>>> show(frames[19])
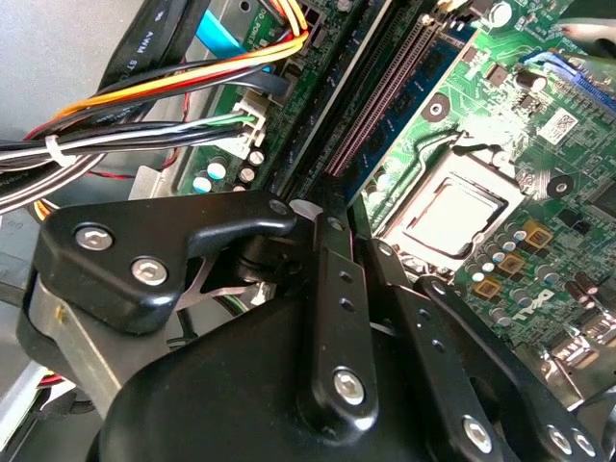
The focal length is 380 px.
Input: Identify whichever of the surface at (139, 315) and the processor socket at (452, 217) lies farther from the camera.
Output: Farther: the processor socket at (452, 217)
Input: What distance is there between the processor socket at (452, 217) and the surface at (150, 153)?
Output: It's about 146 millimeters.
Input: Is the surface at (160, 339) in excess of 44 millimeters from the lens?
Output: Yes
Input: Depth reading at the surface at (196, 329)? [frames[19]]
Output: 239 millimeters or so.
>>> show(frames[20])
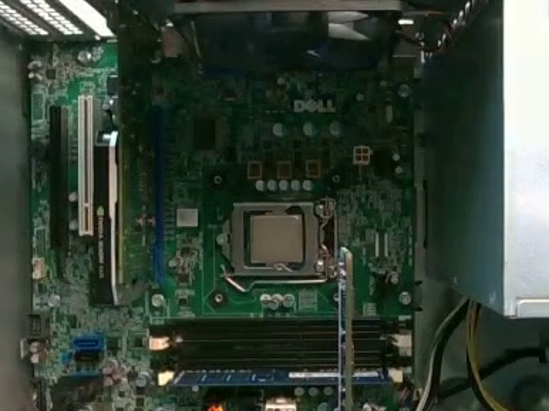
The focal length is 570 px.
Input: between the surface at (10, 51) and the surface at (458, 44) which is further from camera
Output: The surface at (10, 51), I'd say.
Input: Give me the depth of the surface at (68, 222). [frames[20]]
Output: It's 360 millimeters away.
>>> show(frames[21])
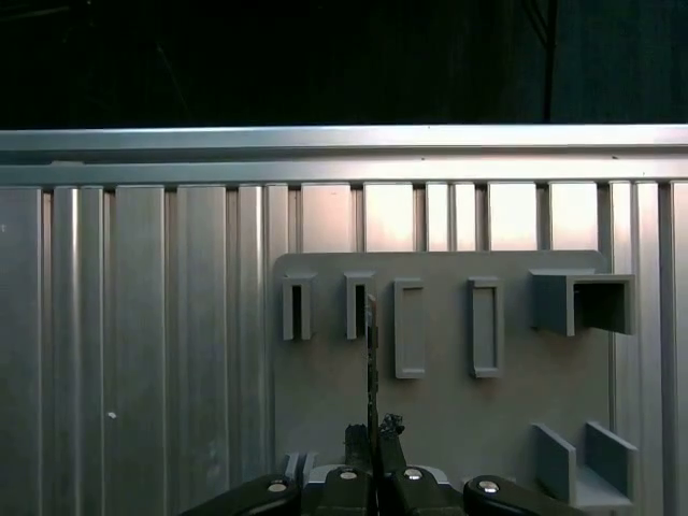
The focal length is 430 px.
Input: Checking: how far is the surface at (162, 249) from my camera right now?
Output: The camera is 267 millimeters from the surface at (162, 249).
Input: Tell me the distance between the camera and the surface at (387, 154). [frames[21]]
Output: 269 millimeters from the camera.
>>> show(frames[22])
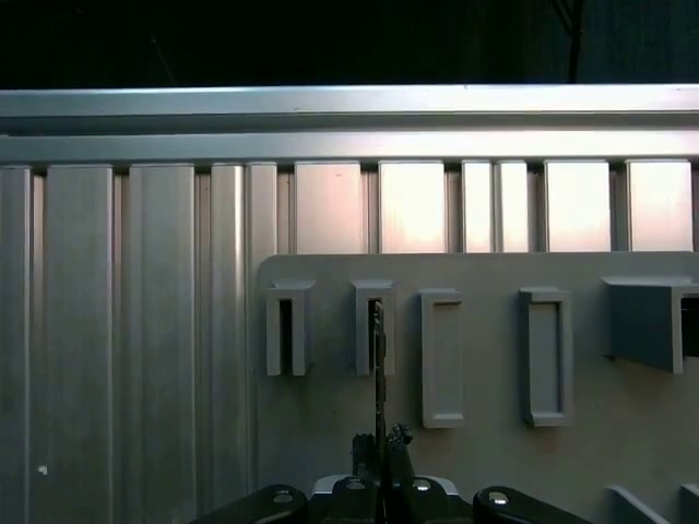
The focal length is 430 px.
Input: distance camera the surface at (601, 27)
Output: Around 1064 millimeters.
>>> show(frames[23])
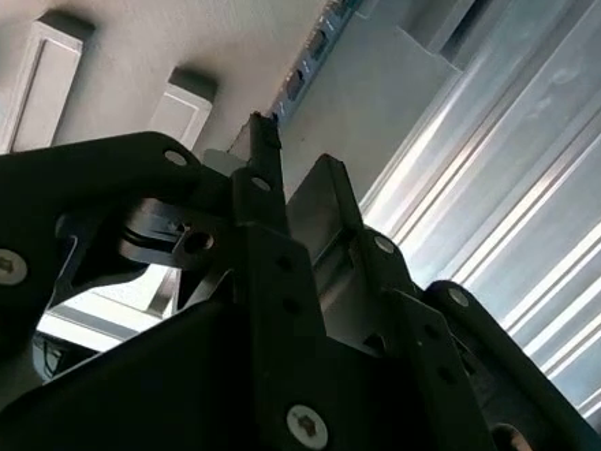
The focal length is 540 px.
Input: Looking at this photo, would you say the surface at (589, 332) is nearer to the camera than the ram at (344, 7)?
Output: No
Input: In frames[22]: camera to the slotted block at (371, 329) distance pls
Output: The depth is 185 millimeters.
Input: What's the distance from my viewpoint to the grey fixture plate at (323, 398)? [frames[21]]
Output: Roughly 262 millimeters.
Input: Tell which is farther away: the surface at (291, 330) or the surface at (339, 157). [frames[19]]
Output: The surface at (339, 157), it's more distant.
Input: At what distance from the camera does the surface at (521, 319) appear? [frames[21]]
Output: 263 millimeters or so.
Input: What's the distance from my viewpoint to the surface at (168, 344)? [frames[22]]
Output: About 203 millimeters.
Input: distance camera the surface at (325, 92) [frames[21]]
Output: Around 1068 millimeters.
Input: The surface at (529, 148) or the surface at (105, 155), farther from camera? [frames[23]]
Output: That would be the surface at (529, 148).
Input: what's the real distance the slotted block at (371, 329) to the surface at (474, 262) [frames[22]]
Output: roughly 57 millimeters
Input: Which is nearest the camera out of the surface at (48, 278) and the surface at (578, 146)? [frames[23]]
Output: Closer: the surface at (48, 278)
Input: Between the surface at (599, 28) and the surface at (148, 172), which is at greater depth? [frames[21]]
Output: The surface at (599, 28), it's more distant.
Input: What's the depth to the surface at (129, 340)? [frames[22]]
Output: That's 203 millimeters.
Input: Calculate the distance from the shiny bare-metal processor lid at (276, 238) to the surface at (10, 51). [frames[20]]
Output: Close to 199 millimeters.
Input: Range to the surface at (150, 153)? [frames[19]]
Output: About 181 millimeters from the camera.
